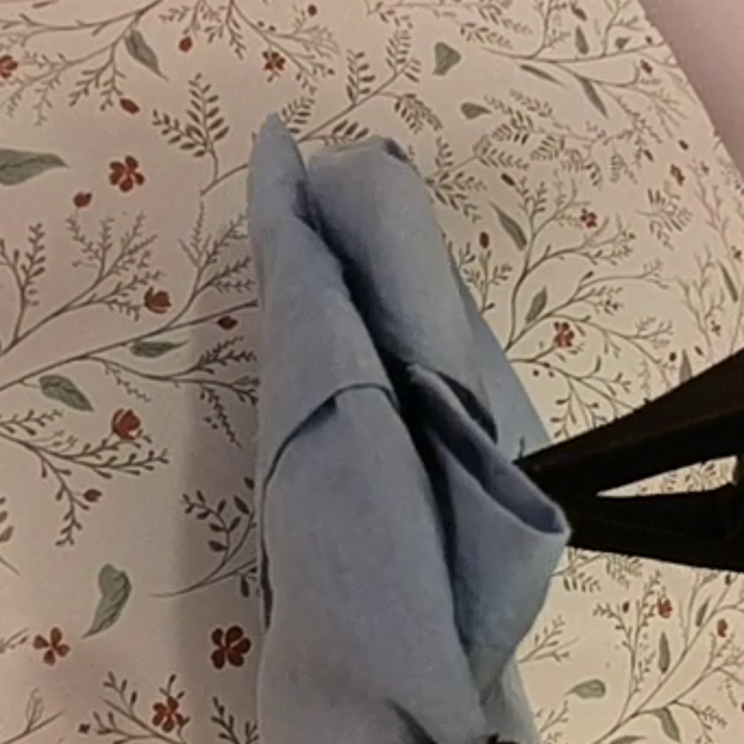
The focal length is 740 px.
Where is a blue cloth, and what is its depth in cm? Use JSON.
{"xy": [368, 603], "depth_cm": 10.4}
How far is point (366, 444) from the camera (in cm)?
11.7
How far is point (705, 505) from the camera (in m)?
0.168
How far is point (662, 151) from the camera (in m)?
0.527
